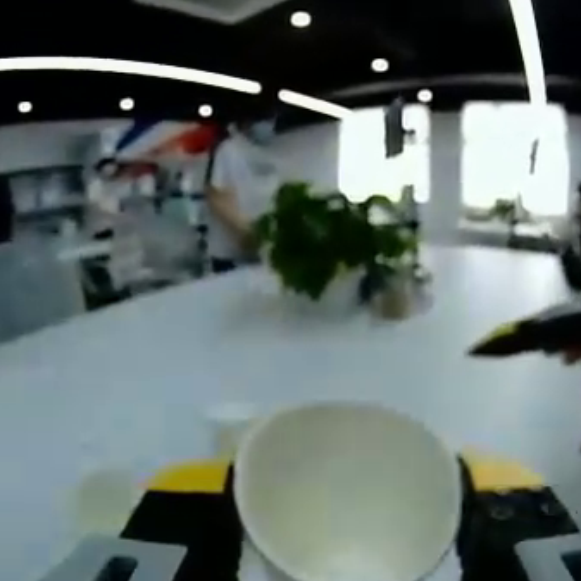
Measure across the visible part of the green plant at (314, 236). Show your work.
Actual size ≈ 30.3 cm
Edge pixels: (268, 251), (395, 211)
Size in pixels = √((395 − 268)² + (251 − 211)²) = 133 px
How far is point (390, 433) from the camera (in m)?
0.117
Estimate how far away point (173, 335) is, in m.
0.749
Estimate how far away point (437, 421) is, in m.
0.445
